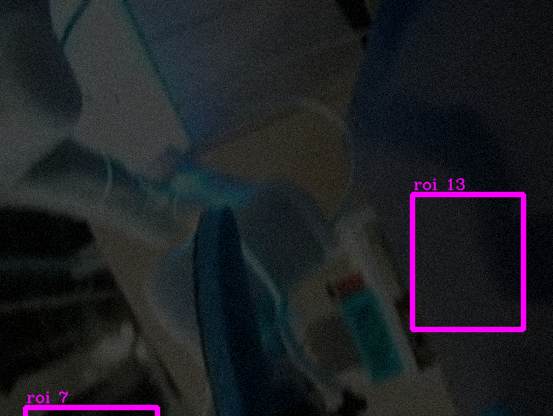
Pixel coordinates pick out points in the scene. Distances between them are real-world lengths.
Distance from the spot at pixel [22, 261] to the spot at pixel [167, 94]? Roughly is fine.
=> Around 4.5 metres, point to point.
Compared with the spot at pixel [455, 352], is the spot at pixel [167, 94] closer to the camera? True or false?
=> False
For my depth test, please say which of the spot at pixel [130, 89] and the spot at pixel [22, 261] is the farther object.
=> The spot at pixel [22, 261], it's more distant.
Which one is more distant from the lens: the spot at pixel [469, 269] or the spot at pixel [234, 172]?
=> Looks like the spot at pixel [234, 172].
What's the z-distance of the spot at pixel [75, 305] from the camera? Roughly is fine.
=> The spot at pixel [75, 305] sits about 5.8 metres away.
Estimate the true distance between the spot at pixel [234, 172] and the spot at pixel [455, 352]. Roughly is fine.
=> 1.6 metres
